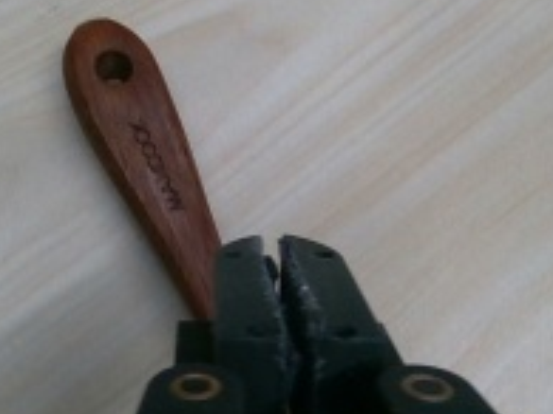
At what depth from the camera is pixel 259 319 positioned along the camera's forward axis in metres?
0.082

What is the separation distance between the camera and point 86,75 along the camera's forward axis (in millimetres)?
152

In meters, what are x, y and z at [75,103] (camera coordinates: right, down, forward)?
(-0.051, -0.026, 0.154)

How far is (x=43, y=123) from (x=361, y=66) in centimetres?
8.9

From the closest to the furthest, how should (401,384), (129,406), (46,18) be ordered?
(401,384) → (129,406) → (46,18)

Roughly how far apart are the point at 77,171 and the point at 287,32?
7.2cm

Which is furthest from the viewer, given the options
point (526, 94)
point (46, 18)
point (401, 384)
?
point (526, 94)

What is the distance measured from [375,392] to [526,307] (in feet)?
0.348

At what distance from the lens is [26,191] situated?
0.490ft

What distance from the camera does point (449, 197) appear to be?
0.172 metres

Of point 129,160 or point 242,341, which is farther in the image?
point 129,160

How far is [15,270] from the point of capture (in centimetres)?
14.2

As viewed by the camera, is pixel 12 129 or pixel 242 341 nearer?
pixel 242 341

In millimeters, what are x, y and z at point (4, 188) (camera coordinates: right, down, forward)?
(-68, -5, 148)

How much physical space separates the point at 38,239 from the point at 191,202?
3.9 centimetres

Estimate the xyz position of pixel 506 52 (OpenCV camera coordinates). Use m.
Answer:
(0.067, -0.045, 0.192)

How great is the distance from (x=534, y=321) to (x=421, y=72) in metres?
0.075

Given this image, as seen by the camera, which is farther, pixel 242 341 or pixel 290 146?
pixel 290 146

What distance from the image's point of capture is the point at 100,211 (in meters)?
0.151

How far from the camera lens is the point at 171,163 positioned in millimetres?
150

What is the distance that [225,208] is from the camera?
0.519 feet

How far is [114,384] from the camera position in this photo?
0.138 m

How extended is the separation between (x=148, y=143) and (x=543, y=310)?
11.0 centimetres
